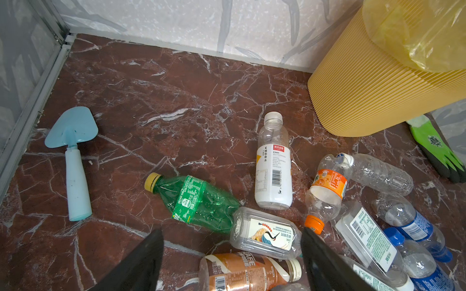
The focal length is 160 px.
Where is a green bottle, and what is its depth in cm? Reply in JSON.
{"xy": [199, 204], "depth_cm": 26.9}
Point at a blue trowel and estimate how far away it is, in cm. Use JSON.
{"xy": [73, 129], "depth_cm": 27.3}
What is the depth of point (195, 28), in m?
0.426
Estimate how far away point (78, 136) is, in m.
0.272
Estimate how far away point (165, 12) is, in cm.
39.0
